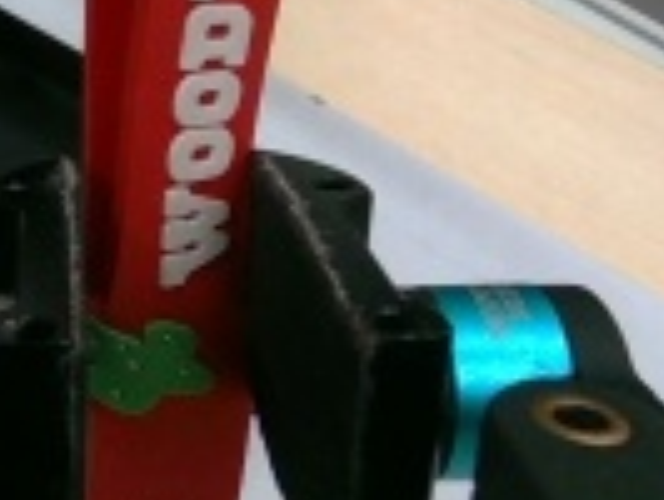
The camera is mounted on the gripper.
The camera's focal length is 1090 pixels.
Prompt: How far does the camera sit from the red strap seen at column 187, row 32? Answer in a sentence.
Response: The distance between the lens and the red strap seen at column 187, row 32 is 8.5 cm.

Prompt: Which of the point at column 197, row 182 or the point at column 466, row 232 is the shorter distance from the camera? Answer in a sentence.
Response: The nearer to the camera, of the point at column 197, row 182 and the point at column 466, row 232, is the point at column 197, row 182.

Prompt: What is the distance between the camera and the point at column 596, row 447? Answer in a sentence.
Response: The point at column 596, row 447 is at a depth of 7.2 cm.

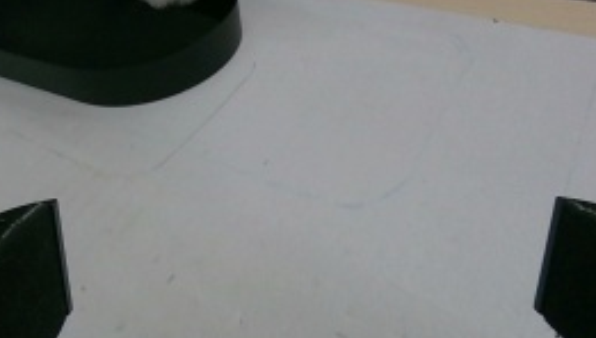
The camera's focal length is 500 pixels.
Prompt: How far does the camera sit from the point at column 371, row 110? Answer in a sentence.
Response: The distance between the lens and the point at column 371, row 110 is 31.0 cm.

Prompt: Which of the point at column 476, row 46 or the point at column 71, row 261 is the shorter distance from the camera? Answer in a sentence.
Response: The nearer to the camera, of the point at column 476, row 46 and the point at column 71, row 261, is the point at column 71, row 261.

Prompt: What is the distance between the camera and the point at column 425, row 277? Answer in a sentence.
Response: The point at column 425, row 277 is at a depth of 22.5 cm.

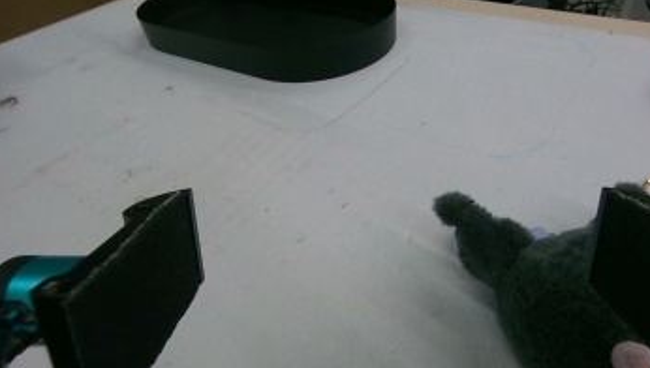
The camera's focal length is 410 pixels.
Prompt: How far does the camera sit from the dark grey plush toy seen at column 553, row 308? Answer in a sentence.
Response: The distance between the lens and the dark grey plush toy seen at column 553, row 308 is 12.1 cm.

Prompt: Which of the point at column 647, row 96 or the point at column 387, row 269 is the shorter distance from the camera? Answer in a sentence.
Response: The nearer to the camera, of the point at column 647, row 96 and the point at column 387, row 269, is the point at column 387, row 269.

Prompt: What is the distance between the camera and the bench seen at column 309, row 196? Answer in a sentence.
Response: The bench seen at column 309, row 196 is at a depth of 23.6 cm.

